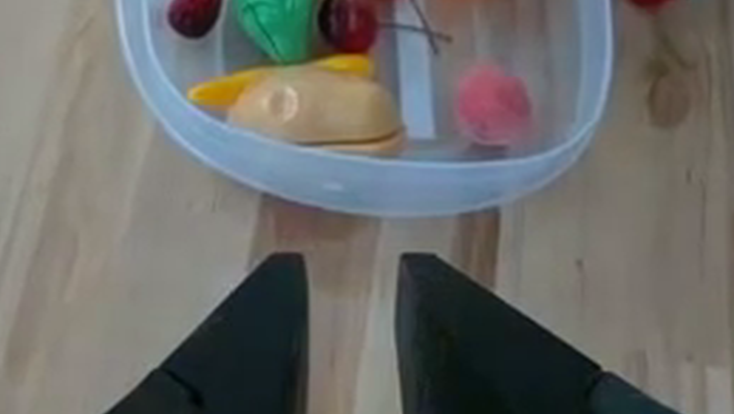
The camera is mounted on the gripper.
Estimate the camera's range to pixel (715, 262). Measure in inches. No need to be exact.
14 inches
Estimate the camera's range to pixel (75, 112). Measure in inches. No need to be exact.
13 inches
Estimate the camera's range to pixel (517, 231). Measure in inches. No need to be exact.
13 inches
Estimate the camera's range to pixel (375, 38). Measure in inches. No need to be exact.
14 inches
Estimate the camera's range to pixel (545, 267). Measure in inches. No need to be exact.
13 inches
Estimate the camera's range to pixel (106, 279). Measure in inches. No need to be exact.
12 inches
